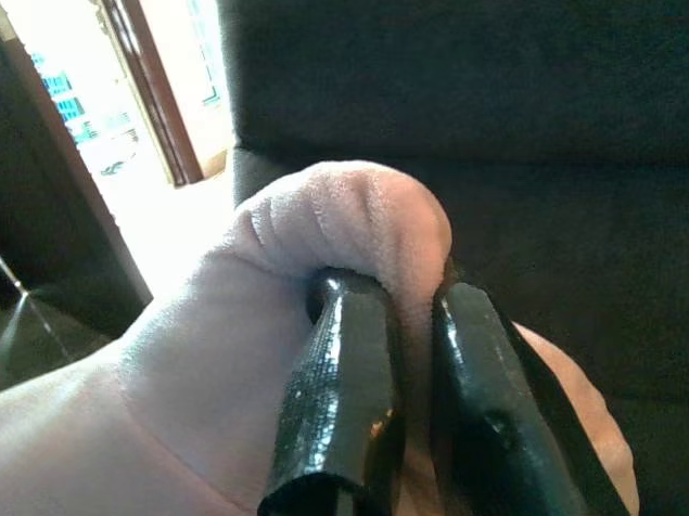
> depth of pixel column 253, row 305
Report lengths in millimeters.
The camera is 106 millimeters from pixel column 253, row 305.
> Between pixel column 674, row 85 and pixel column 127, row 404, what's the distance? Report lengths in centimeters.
Approximately 38.2 centimeters.
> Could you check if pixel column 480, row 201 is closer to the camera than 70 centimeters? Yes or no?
yes
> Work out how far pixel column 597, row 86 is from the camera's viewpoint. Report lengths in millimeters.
It's 325 millimeters away.
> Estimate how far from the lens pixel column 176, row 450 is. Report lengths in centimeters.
It's about 10.2 centimeters away.
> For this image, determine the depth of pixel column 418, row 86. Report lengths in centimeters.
Around 38.1 centimeters.
